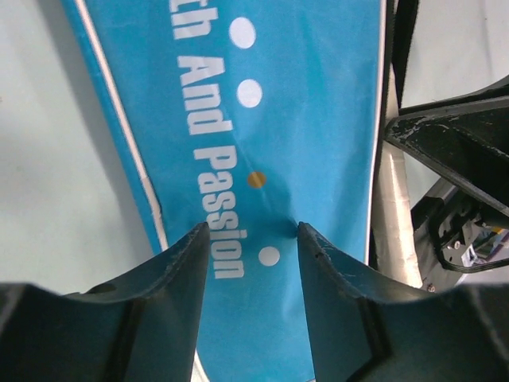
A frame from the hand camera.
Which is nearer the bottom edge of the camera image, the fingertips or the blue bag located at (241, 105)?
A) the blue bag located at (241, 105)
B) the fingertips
B
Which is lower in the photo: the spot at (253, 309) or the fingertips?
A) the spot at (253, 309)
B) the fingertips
A
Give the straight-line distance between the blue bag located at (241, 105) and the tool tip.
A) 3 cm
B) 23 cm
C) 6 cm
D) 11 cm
C
